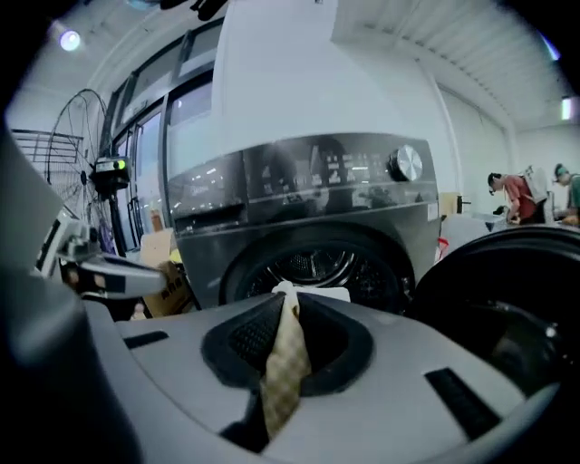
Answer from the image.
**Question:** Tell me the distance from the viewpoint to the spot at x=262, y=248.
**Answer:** 240 mm

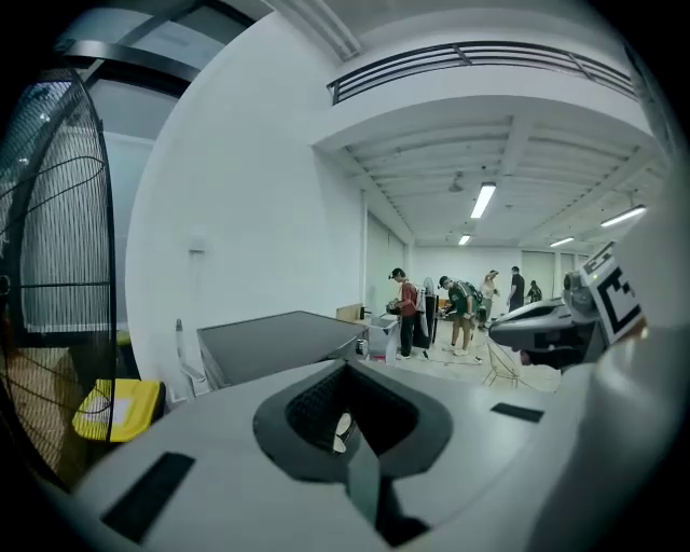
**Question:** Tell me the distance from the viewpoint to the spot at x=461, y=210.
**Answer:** 3049 mm

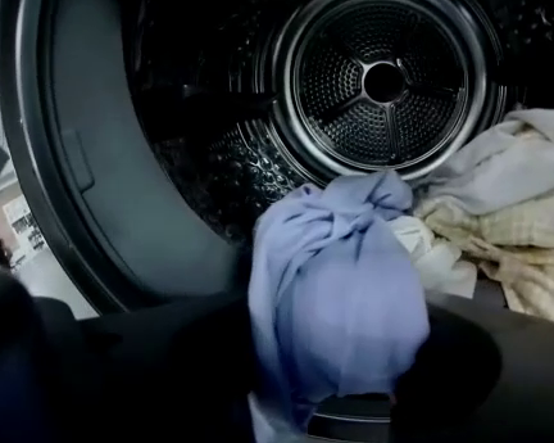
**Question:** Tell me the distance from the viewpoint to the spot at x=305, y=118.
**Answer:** 418 mm

